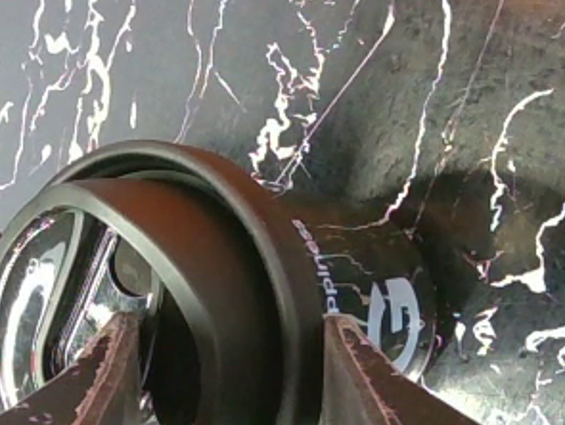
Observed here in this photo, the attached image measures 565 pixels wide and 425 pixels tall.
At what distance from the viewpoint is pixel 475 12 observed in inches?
8.45

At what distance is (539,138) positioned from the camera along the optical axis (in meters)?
0.204

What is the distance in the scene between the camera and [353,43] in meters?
0.238

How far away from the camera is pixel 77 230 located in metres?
0.150

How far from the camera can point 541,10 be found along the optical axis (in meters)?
0.204

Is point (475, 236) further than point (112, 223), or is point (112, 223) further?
point (475, 236)

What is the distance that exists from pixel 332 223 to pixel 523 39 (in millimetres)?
78

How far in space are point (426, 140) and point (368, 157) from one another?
0.020 meters

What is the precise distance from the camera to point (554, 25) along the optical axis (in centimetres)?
20.2

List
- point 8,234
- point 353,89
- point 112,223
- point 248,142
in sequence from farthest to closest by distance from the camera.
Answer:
point 248,142 → point 353,89 → point 8,234 → point 112,223

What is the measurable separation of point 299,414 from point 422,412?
0.047 m

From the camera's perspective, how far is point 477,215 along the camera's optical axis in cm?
21.4

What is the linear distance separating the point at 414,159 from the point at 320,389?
103 millimetres

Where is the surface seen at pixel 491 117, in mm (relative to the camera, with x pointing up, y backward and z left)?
(26, -212, -58)

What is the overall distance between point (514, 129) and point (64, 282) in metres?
0.126

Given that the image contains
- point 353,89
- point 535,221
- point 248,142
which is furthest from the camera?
point 248,142

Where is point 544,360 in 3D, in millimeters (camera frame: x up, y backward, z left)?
(-40, -202, -70)

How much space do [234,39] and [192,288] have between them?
0.513ft

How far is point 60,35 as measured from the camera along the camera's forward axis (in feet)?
1.077

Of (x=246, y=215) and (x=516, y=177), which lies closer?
(x=246, y=215)

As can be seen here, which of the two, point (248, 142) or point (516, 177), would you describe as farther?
point (248, 142)

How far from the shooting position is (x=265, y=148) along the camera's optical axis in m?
0.260

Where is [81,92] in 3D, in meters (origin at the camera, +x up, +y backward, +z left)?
(0.051, -0.320, 0.087)
